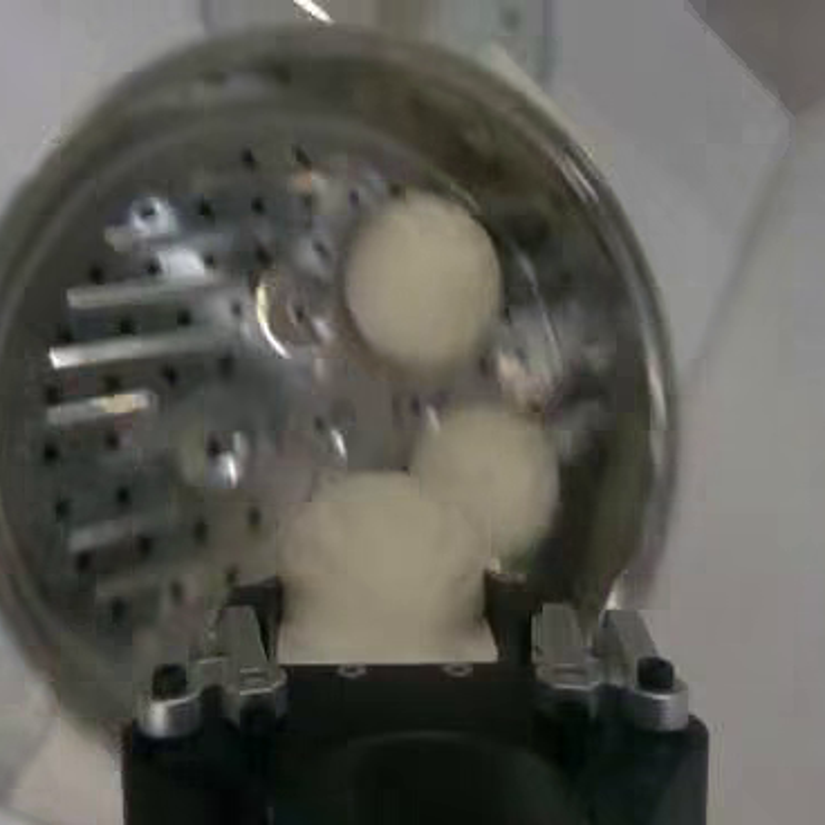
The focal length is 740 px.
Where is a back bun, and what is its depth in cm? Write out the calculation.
Pixel: (489, 476)
Endpoints: (444, 414), (548, 525)
Size in the image = √((548 − 444)² + (525 − 414)²) = 152 px
Real size ≈ 7.1 cm
Distance = focal length × real size ÷ size in the image = 740 × 7.1 ÷ 152 = 34.6 cm
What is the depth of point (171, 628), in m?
0.32
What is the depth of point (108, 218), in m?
0.31
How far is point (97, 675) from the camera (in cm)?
27.2
